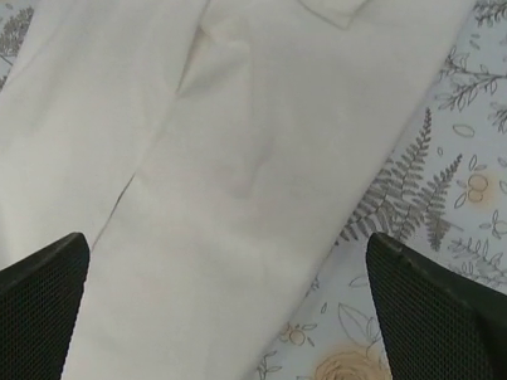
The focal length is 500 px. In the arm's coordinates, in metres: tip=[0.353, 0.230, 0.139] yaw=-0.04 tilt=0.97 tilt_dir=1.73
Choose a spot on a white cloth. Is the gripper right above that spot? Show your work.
White cloth: at (239, 37)
Where the gripper would land: (293, 233)
Gap right in the picture ≈ -0.028 m
Gap up in the picture ≈ 0.110 m
Picture right, in the arm's axes = (cos(yaw), sin(yaw)) = (cos(-0.04), sin(-0.04)) = (0.999, -0.040)
Picture up, in the arm's axes = (-sin(yaw), cos(yaw)) = (0.040, 0.999)
Move = gap right × picture right + gap up × picture up = -0.028 × (0.999, -0.040) + 0.110 × (0.040, 0.999) = (-0.024, 0.111) m
Target = tip + move = (0.353, 0.230) + (-0.024, 0.111) = (0.329, 0.341) m
Distance to move = √((-0.024)² + 0.111²) = 0.114 m
Lined up (within 0.02 m)? 0.114 ≥ 0.02, so no
